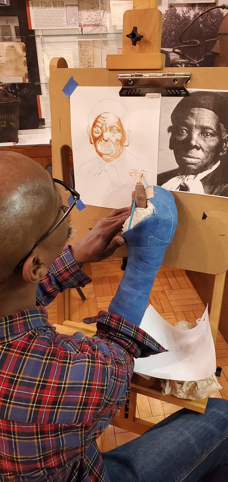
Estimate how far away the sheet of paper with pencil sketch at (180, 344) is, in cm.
96.0
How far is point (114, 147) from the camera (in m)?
0.94
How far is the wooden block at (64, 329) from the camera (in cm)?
111.1
